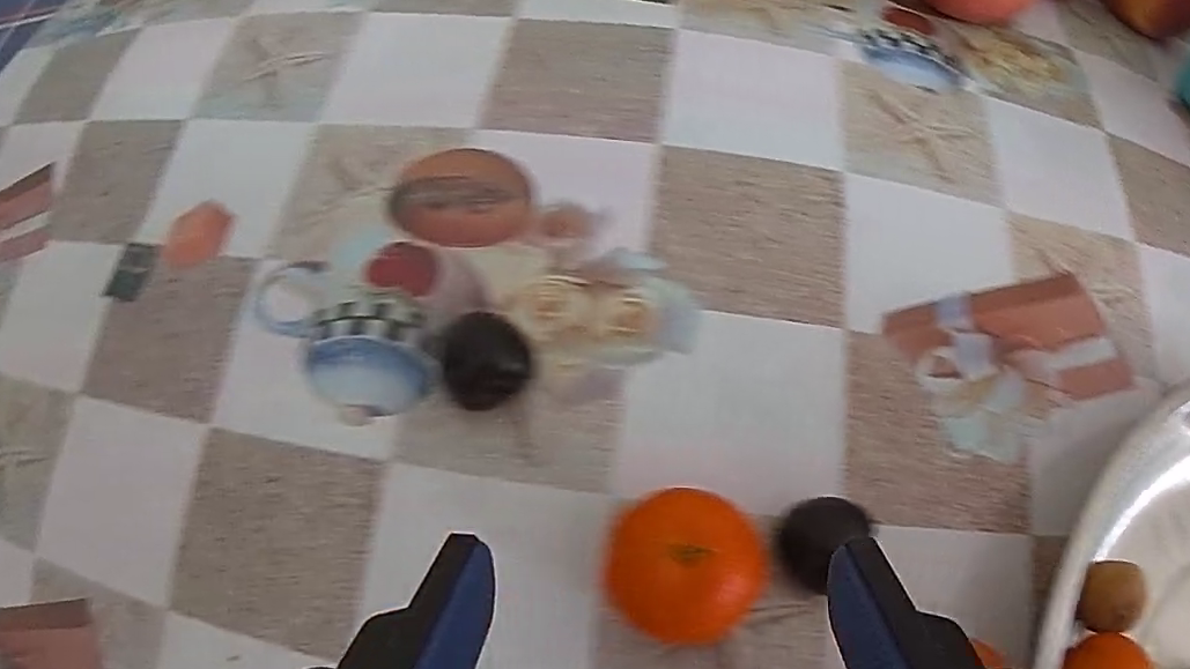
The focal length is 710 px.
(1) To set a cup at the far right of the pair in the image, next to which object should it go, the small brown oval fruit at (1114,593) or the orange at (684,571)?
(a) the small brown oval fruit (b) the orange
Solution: (a) the small brown oval fruit
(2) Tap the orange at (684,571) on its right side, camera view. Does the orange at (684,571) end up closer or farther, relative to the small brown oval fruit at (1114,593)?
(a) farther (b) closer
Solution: (a) farther
